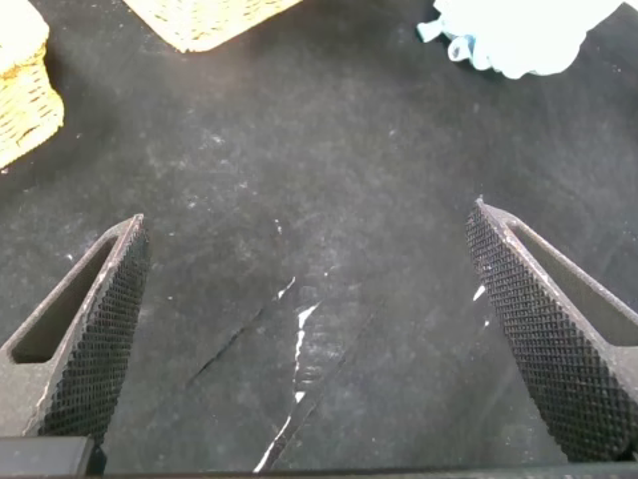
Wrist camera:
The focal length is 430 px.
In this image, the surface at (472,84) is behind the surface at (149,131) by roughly 12.9 cm.
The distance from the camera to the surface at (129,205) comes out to 24.9 cm.
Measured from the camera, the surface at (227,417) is 21.7 cm away.
